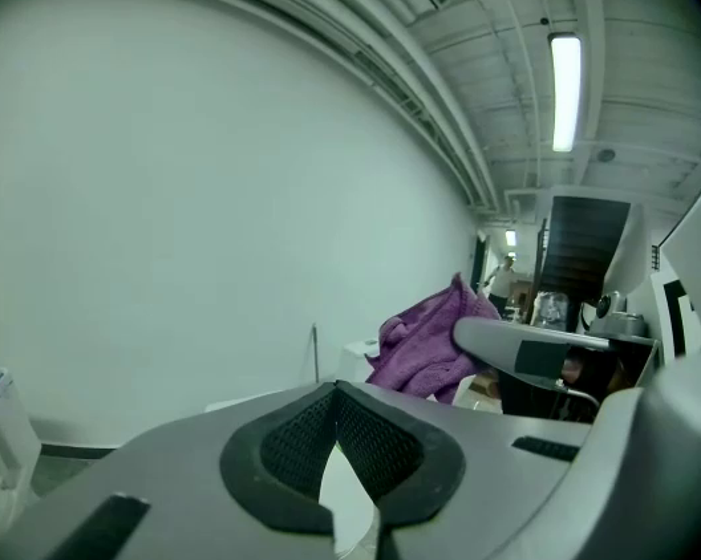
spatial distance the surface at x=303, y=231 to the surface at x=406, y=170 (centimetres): 127.4
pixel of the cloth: x=422, y=337
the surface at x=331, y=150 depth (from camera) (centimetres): 116.1
